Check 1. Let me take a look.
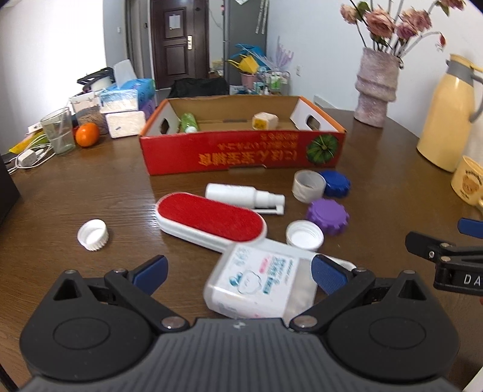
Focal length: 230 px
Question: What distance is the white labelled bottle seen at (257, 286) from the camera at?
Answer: 161 millimetres

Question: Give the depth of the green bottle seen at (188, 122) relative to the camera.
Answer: 452 millimetres

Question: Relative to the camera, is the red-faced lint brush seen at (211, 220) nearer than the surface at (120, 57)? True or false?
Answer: true

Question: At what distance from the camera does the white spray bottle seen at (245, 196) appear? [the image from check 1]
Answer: 272 millimetres

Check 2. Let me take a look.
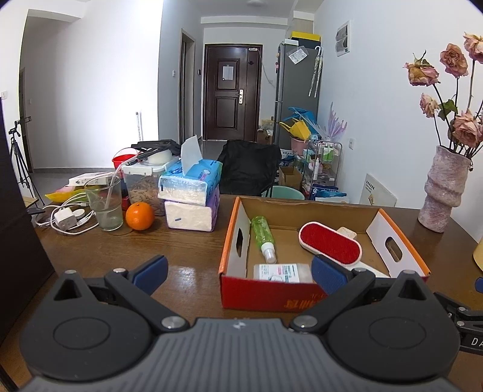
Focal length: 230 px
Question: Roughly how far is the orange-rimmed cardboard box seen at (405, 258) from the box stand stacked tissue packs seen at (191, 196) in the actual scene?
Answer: 420 millimetres

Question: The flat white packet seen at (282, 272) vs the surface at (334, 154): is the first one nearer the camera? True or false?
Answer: true

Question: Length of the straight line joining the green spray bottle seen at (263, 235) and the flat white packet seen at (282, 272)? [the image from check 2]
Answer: 118 millimetres

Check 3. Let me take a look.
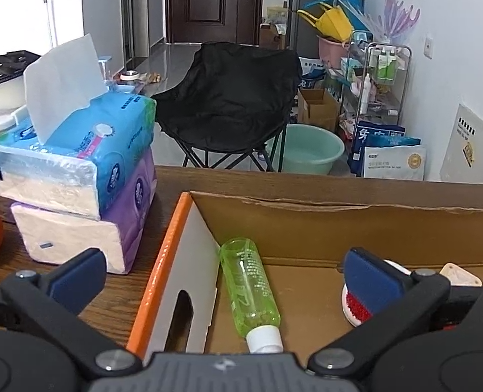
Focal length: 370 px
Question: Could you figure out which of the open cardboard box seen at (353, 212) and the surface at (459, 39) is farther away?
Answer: the surface at (459, 39)

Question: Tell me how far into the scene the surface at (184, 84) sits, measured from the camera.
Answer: 1504 millimetres

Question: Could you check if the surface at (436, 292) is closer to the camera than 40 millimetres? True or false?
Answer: false

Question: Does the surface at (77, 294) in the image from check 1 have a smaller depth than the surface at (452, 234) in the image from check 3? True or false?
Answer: true

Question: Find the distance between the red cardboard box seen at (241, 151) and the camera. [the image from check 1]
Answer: 336 millimetres

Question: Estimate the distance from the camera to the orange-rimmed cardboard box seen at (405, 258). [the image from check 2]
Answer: 319 millimetres

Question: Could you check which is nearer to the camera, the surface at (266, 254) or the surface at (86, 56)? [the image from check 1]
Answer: the surface at (266, 254)

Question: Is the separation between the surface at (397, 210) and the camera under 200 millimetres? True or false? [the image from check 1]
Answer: false

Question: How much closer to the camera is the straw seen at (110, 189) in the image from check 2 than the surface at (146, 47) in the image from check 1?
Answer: 2901 millimetres

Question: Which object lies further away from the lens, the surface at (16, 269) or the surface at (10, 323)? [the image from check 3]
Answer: the surface at (16, 269)

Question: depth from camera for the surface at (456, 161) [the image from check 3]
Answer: 1263 millimetres

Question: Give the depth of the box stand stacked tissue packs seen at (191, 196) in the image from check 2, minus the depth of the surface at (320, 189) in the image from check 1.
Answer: 137 millimetres

